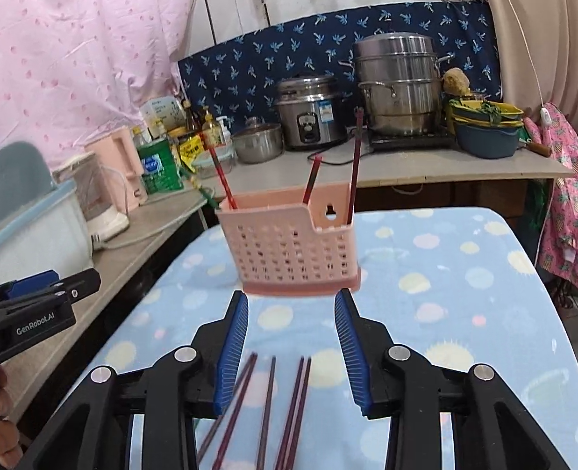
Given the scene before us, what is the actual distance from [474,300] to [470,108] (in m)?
0.58

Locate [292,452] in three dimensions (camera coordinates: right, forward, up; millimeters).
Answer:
(3, 220, -208)

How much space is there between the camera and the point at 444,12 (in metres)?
0.78

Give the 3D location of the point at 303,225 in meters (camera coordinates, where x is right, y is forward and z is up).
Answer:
(0.019, 0.363, 0.012)

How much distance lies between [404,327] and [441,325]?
48mm

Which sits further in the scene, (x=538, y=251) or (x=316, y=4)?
(x=316, y=4)

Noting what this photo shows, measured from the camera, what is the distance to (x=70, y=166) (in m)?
0.53

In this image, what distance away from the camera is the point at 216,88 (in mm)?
1203

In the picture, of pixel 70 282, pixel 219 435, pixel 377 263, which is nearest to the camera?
pixel 70 282

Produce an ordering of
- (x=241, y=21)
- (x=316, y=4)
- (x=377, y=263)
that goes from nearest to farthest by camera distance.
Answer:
1. (x=377, y=263)
2. (x=316, y=4)
3. (x=241, y=21)

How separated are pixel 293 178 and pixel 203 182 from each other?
13.51 inches

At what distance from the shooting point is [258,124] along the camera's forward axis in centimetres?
97.1

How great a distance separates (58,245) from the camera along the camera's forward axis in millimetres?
396

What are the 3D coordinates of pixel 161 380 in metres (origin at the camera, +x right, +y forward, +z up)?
(-0.034, 0.065, -0.039)

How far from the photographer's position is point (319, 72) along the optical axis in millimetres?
1065

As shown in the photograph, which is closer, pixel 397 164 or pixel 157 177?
pixel 397 164

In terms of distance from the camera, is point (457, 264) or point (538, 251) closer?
point (457, 264)

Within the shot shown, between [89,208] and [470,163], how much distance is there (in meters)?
1.08

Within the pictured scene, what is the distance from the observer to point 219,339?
0.289ft

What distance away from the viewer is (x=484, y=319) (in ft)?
0.95

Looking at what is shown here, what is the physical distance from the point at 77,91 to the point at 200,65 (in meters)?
0.65

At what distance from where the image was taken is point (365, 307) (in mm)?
370

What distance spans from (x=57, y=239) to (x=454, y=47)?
1.39 metres
